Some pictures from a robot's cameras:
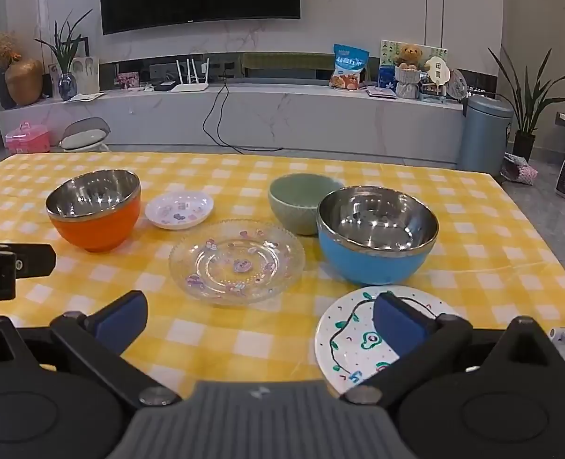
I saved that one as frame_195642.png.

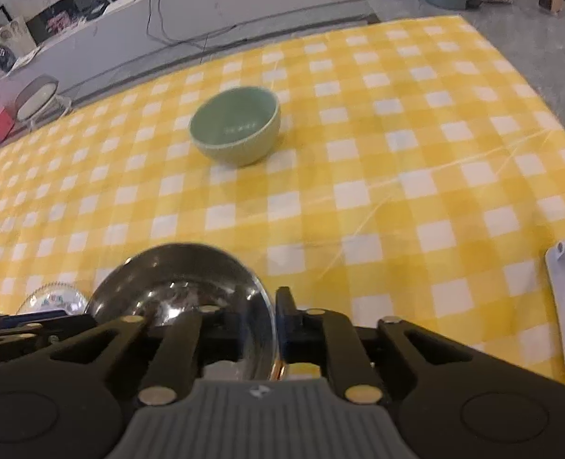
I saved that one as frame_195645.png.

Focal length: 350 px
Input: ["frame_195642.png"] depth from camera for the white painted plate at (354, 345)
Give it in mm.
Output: approx. 291mm
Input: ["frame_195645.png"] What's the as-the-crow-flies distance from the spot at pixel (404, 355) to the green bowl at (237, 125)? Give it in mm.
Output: approx. 362mm
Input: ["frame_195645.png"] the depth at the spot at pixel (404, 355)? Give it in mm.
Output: approx. 70mm
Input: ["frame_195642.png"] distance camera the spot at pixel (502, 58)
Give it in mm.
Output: approx. 1549mm
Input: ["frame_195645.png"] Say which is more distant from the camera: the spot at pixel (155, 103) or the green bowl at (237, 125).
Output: the spot at pixel (155, 103)
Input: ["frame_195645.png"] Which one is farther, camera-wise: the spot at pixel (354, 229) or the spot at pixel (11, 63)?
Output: the spot at pixel (11, 63)
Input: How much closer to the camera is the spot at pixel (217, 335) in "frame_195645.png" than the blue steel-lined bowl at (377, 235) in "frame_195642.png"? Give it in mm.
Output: 288mm
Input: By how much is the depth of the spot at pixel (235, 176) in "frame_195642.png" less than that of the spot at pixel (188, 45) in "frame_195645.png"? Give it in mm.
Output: 916mm
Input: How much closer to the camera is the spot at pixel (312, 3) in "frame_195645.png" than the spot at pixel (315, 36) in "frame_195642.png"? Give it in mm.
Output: 302mm
